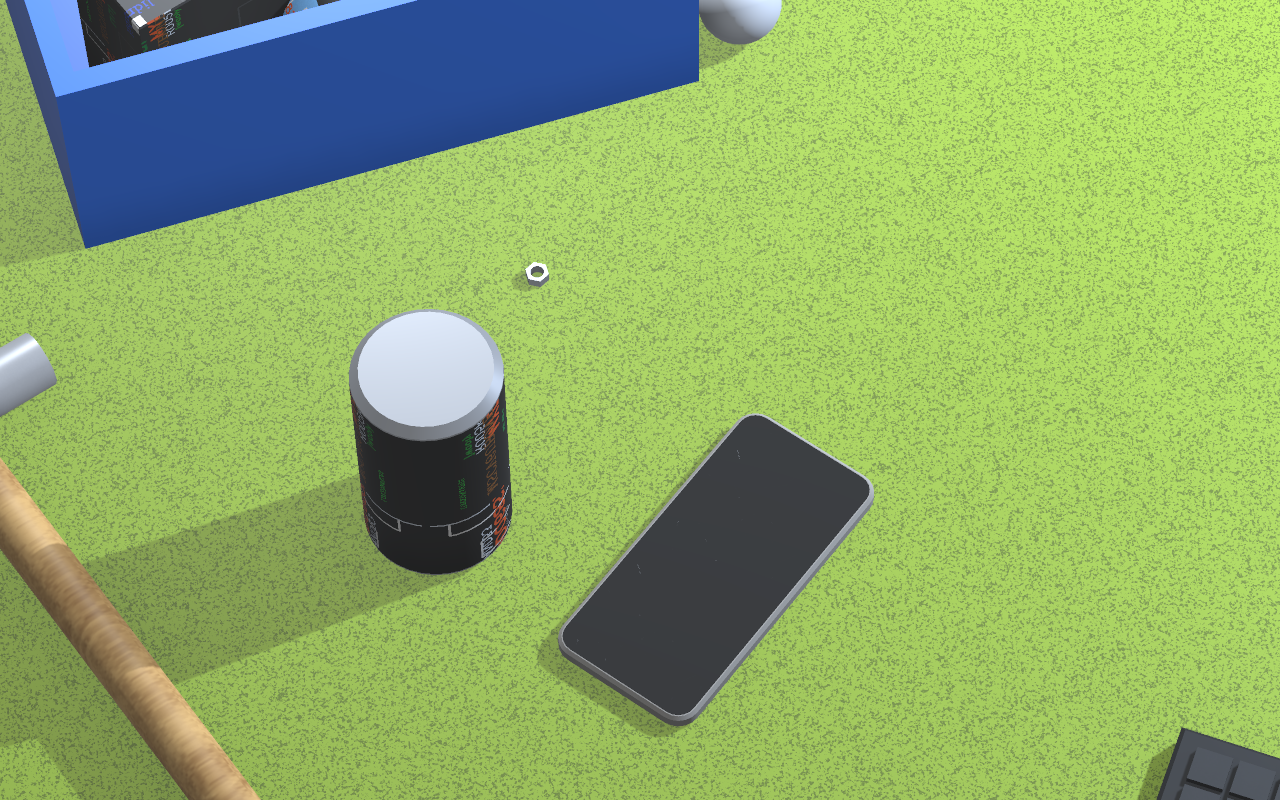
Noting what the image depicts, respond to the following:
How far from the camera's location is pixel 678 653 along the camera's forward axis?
2025 millimetres

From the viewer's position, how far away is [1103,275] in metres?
2.138

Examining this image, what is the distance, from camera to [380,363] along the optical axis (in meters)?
1.971

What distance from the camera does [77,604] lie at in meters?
2.021

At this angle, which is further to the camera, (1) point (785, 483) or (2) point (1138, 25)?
(2) point (1138, 25)

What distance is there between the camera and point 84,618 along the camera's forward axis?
2.017 m

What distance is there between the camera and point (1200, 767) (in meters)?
1.983

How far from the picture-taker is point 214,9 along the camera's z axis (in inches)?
83.52

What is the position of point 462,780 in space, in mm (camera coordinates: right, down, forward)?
(-77, 164, 2002)

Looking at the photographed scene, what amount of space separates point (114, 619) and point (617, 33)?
1.201 feet

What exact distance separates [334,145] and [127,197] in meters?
0.099

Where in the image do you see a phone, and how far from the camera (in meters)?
(716,569), 2.047 meters

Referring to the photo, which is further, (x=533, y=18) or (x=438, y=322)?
(x=533, y=18)

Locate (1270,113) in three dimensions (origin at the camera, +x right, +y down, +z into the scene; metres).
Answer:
(0.297, -0.135, 2.186)

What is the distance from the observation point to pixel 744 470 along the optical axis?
2.074m

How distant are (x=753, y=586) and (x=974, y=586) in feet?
0.322

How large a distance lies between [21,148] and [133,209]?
0.258 feet

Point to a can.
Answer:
[432,440]
